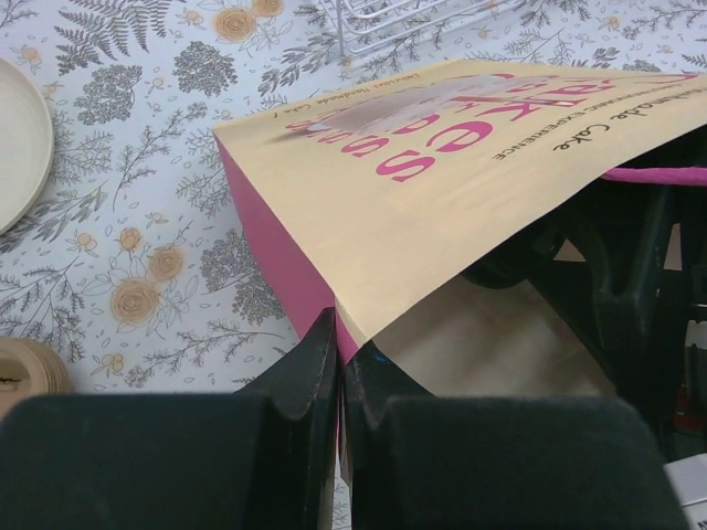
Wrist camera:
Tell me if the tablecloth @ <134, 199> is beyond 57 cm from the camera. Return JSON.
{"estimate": false}

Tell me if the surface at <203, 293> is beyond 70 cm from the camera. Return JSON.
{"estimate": false}

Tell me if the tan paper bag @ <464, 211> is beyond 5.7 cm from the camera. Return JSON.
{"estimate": true}

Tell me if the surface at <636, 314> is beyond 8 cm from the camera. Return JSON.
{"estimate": true}

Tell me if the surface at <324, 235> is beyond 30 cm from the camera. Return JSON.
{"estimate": false}

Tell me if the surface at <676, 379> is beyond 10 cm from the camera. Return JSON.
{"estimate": true}

